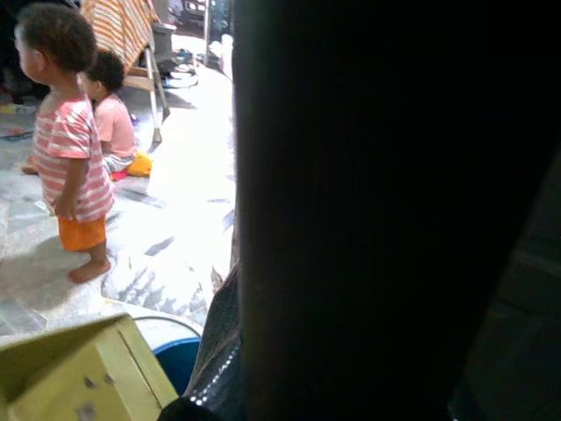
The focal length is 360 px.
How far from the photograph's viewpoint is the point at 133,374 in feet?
2.093

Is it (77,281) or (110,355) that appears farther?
(77,281)

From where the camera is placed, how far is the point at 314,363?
6.3 centimetres

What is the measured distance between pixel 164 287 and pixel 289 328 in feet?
4.060

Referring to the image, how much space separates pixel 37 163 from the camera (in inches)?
37.85

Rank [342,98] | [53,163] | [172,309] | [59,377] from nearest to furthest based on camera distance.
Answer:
[342,98], [59,377], [53,163], [172,309]

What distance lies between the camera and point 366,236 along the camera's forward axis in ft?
0.180

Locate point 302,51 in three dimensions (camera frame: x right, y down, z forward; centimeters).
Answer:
(0.3, -2.2, 5.0)

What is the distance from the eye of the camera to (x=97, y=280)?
1.193m

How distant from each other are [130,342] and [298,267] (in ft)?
2.395

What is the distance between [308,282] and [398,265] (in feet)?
0.048

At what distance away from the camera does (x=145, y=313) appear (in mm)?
1102

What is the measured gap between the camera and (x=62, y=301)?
43.23 inches

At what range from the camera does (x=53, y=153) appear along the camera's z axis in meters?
0.915

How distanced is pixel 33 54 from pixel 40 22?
0.077 meters

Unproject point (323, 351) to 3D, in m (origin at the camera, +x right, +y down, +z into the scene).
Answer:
(0.007, 0.026, 0.062)

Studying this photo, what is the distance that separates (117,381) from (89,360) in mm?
65

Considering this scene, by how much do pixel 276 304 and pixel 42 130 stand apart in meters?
1.075

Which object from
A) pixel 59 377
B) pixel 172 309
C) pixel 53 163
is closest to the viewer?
pixel 59 377

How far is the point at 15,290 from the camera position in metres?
1.109

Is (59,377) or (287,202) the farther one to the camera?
(59,377)

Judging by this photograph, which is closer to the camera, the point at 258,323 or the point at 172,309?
the point at 258,323

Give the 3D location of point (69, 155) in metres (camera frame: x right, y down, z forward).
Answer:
(-0.544, -0.125, 0.919)
